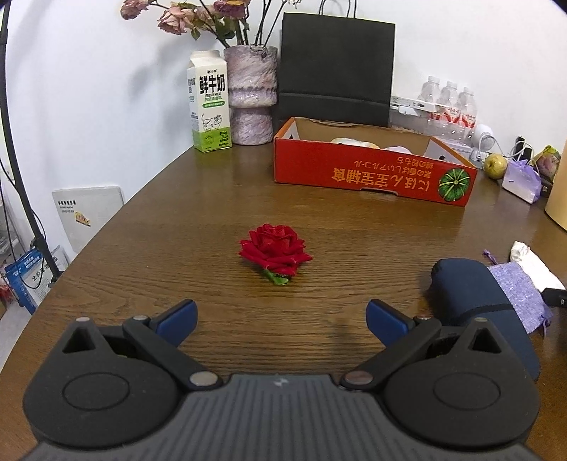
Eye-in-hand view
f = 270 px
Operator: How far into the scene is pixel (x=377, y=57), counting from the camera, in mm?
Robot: ~453 mm
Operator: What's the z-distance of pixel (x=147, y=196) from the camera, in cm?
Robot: ~36.8 cm
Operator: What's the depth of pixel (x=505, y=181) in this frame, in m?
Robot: ~0.461 m
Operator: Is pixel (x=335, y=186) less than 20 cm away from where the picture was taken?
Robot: no
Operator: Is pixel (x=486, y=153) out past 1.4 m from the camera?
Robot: no
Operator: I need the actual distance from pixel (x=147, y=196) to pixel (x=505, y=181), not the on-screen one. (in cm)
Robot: ~76.1 cm
